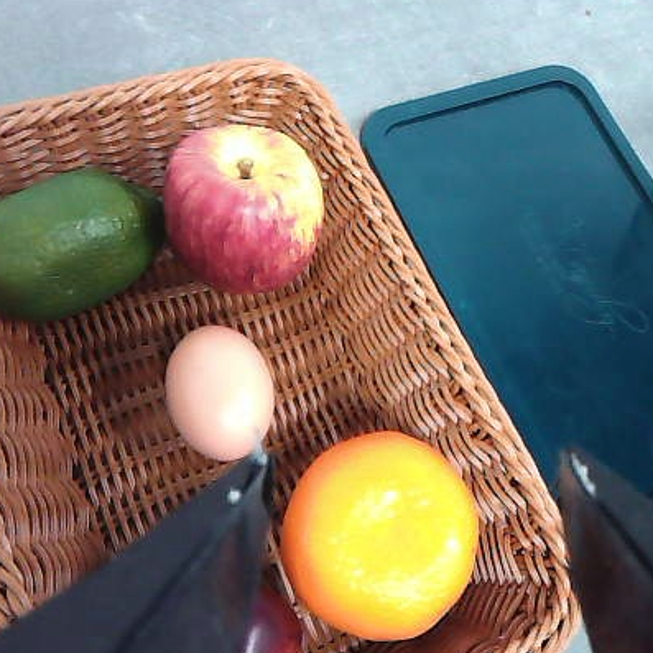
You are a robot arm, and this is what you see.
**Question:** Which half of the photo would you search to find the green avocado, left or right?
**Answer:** left

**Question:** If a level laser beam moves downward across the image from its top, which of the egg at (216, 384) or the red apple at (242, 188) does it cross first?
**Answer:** the red apple

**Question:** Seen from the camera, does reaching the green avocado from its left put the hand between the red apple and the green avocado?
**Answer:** no

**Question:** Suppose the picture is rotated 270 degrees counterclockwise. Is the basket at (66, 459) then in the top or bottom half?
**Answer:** top

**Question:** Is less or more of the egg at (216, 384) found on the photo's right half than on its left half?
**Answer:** less

